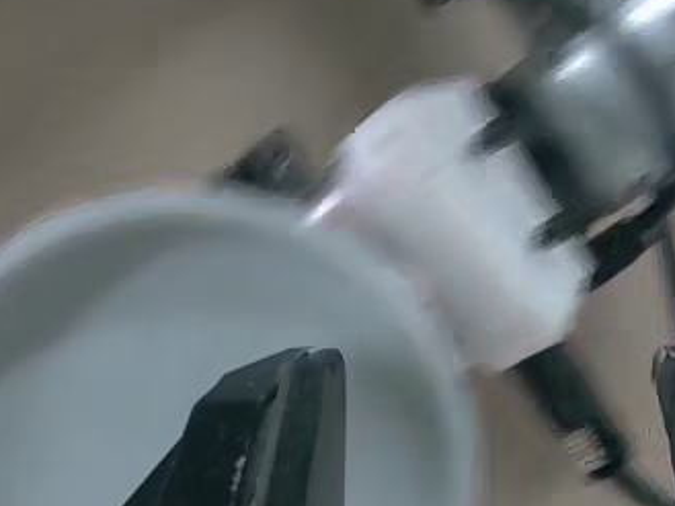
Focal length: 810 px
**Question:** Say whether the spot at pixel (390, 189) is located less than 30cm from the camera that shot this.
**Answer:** Yes.

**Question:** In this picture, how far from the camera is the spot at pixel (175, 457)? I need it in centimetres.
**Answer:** Around 6.8cm.

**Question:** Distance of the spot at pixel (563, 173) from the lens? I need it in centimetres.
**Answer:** Around 18.2cm.

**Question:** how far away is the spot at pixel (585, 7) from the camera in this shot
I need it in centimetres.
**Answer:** Around 18.9cm.

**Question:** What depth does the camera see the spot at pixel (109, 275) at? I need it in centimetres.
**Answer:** Around 9.9cm.

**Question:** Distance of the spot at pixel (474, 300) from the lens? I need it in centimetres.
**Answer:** Around 16.1cm.

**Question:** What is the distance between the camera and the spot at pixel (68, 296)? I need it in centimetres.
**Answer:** Around 9.8cm.

